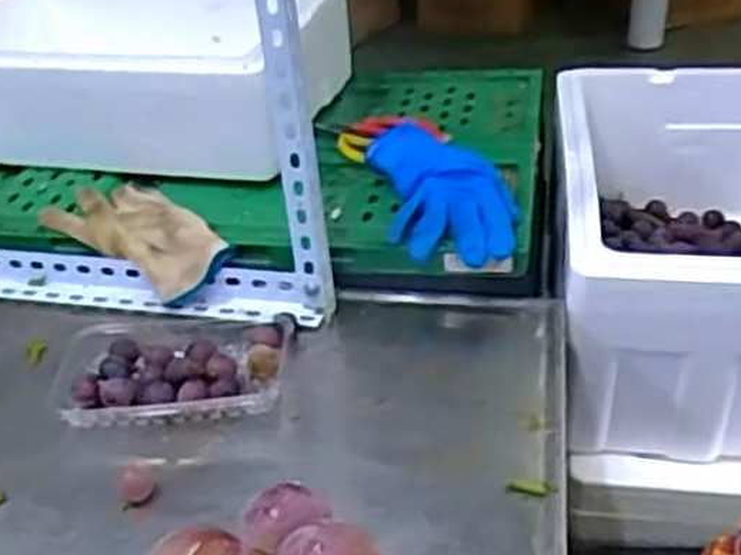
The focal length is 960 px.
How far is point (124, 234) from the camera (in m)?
0.878
